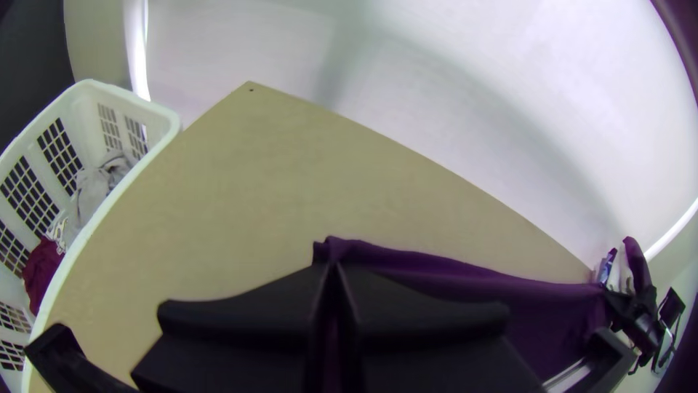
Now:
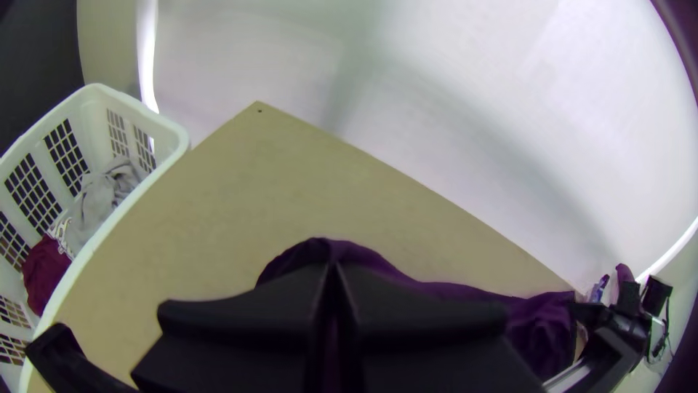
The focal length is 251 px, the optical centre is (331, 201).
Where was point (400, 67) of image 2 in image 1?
[395, 39]
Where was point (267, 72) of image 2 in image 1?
[258, 52]
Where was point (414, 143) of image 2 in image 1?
[412, 116]
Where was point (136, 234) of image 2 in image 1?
[127, 221]
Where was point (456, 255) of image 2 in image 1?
[463, 229]
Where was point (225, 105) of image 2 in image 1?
[217, 90]
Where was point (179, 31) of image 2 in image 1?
[168, 20]
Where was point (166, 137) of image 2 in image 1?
[158, 123]
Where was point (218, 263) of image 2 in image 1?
[212, 245]
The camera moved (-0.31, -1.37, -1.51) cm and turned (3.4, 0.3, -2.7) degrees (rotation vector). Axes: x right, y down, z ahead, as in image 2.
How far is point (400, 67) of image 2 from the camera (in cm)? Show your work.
In image 1: (395, 39)
Lens distortion: too large to triangulate
Estimated depth ≈ 37.3 cm
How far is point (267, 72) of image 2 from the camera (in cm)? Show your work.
In image 1: (258, 52)
Lens distortion: too large to triangulate
Estimated depth ≈ 44.5 cm
